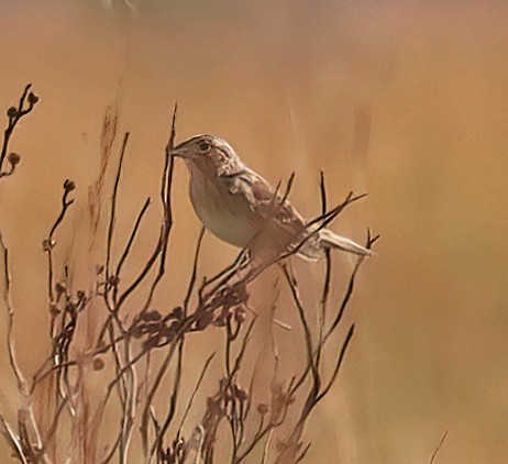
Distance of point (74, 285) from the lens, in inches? Depth: 37 inches.
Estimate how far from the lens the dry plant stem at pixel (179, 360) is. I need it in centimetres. I'd estimate 88 centimetres.
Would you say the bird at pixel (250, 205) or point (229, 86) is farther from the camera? Point (229, 86) is more distant.
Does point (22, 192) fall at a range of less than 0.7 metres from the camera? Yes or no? No
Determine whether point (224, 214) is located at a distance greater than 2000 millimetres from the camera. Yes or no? No
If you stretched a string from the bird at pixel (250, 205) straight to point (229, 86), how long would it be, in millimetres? Straight line: 341 millimetres.
